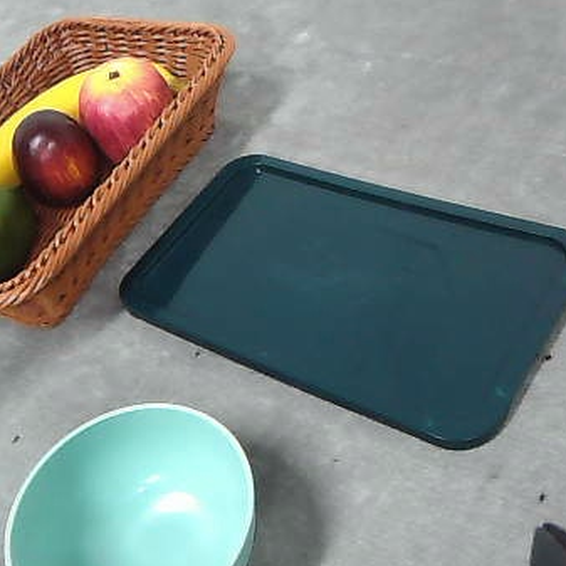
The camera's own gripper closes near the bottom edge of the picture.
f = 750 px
Operator: What is the lateral distance, with direction, from the gripper tips to the green bowl @ [131, 524]? Reply in plain English.
Robot: The horizontal offset in the image from the tool tip to the green bowl @ [131, 524] is 65 mm left.
Operator: Looking at this photo, what's the depth of the green bowl @ [131, 524]? Reply in plain English.
Robot: The range from the camera to the green bowl @ [131, 524] is 401 mm.
